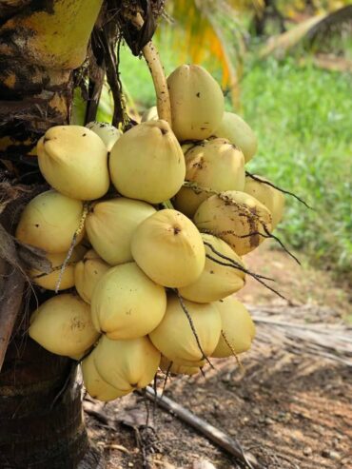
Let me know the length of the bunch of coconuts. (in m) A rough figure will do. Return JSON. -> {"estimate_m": 0.8}
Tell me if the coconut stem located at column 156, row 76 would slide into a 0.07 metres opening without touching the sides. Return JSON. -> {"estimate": true}
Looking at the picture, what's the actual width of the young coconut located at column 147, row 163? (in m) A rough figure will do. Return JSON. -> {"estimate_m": 0.2}
